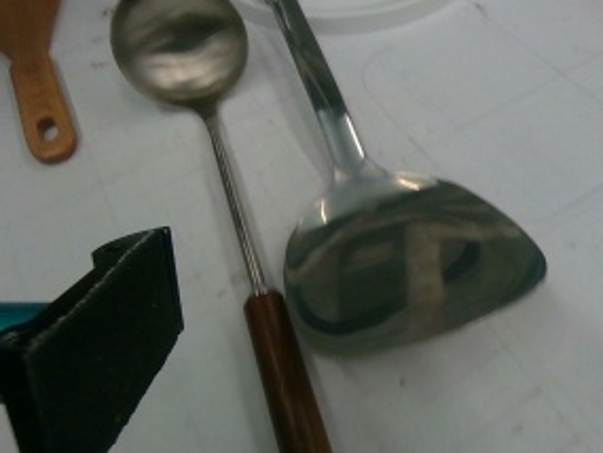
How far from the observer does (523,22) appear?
0.275 meters

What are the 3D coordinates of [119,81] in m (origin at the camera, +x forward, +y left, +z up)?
(0.294, 0.111, 0.089)

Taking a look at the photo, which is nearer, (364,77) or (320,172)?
(320,172)

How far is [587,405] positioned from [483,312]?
4.9cm

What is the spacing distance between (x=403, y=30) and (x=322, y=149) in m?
0.108

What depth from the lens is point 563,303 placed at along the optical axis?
0.593 feet

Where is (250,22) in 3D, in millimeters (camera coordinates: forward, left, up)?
(309, 33, 136)

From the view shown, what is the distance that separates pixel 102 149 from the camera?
0.869ft

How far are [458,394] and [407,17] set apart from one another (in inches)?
9.02

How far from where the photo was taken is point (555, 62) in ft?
0.831

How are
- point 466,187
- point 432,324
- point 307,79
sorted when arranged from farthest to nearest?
point 307,79 → point 466,187 → point 432,324

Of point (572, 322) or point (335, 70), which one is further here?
point (335, 70)

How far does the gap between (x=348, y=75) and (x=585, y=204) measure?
5.82 inches

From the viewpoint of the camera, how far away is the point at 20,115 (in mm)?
277

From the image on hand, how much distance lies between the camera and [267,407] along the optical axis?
179 mm

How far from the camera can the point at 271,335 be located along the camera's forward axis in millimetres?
176

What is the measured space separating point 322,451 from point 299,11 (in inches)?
9.66

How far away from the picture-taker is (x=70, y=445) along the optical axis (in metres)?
0.066

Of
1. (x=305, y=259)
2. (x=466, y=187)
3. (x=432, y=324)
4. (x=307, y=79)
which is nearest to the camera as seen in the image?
(x=432, y=324)

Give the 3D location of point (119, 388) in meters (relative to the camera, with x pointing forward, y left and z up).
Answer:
(0.076, 0.029, -0.026)

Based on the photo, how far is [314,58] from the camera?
0.854 ft

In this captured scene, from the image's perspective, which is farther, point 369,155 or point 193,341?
point 369,155
